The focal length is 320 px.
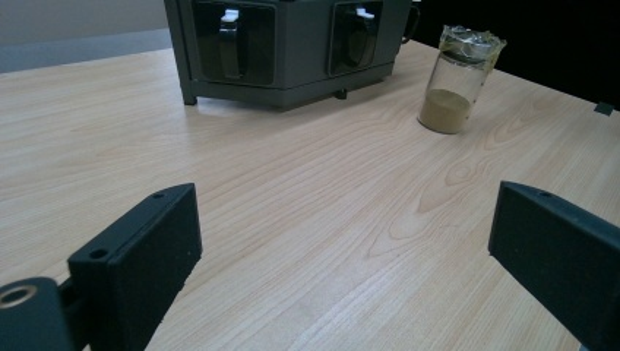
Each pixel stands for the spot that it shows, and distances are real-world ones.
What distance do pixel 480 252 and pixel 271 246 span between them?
0.156m

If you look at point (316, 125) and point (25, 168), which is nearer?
point (25, 168)

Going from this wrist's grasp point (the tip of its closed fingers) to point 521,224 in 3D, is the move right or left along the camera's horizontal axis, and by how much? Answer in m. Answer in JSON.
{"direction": "right", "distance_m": 0.048}

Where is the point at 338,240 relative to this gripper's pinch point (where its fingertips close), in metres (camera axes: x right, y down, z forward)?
(0.011, 0.040, 0.119)

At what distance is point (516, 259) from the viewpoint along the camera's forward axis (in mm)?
88

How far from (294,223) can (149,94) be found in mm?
263

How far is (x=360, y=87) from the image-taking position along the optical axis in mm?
460

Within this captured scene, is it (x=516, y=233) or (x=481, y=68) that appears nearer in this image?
(x=516, y=233)

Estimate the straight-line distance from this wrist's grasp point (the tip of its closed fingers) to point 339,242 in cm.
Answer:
12.4

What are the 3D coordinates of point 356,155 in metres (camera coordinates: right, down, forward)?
(0.046, -0.020, 0.322)

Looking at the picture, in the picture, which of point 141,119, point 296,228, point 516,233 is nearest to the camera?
point 516,233

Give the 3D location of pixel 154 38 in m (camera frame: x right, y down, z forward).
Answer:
(-0.701, -0.616, 1.415)

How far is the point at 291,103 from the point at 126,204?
0.202m

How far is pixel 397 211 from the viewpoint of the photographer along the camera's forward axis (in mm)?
263

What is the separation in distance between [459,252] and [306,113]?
229mm

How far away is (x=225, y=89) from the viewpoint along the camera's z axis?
352 millimetres

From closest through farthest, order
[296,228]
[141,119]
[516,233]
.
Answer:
[516,233]
[296,228]
[141,119]

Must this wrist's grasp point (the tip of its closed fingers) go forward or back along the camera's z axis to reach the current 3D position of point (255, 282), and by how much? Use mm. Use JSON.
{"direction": "forward", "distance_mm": 84}

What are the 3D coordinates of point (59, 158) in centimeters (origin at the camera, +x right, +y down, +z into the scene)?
(-21.5, -1.5, 26.9)

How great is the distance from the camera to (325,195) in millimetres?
269

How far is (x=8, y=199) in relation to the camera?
0.229 meters

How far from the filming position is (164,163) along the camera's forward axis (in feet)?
0.919

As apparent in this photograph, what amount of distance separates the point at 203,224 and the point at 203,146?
0.101m

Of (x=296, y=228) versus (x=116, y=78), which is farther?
(x=116, y=78)

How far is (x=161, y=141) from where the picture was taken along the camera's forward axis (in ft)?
1.004

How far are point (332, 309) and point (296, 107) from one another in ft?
0.856

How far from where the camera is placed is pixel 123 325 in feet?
0.201
